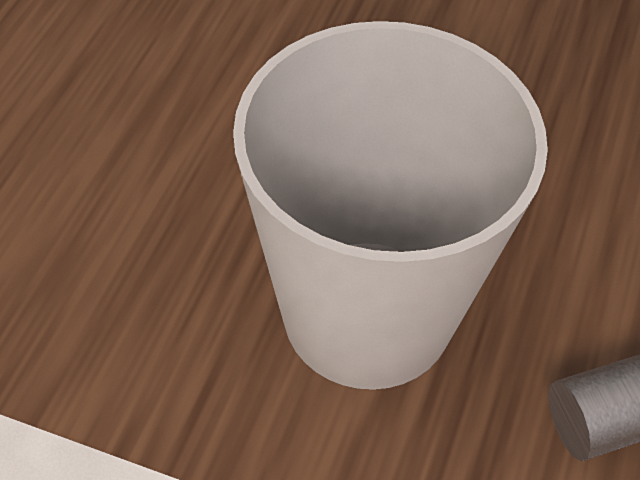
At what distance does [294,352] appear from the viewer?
35.1 centimetres

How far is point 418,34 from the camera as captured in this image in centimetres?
30.1

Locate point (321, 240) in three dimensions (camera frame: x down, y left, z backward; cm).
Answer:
(0.0, 0.0, -25.6)

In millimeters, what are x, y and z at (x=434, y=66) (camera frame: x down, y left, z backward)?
(-54, -35, -308)

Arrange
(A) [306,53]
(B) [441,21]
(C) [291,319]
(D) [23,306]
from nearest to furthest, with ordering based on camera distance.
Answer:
(A) [306,53], (C) [291,319], (D) [23,306], (B) [441,21]

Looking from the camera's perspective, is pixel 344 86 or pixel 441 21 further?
pixel 441 21

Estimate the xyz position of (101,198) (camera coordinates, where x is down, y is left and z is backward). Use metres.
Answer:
(-0.016, 0.085, -0.387)

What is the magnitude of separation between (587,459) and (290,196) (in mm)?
129

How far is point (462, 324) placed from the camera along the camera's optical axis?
1.176 feet

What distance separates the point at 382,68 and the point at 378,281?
80mm

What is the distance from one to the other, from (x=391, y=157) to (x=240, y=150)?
0.08 m

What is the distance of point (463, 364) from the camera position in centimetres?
34.9

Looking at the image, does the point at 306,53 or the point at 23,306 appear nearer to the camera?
the point at 306,53

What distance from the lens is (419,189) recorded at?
34.6 cm

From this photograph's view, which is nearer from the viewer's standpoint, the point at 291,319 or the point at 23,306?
the point at 291,319

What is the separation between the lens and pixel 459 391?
343mm

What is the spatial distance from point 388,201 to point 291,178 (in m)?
0.04

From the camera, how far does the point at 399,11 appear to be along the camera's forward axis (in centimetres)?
45.0

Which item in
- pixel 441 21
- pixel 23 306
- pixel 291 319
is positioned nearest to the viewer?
pixel 291 319

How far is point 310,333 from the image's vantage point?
31.6 cm

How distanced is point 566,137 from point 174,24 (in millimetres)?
177

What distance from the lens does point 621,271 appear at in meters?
0.37

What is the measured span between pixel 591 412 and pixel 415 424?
59 mm
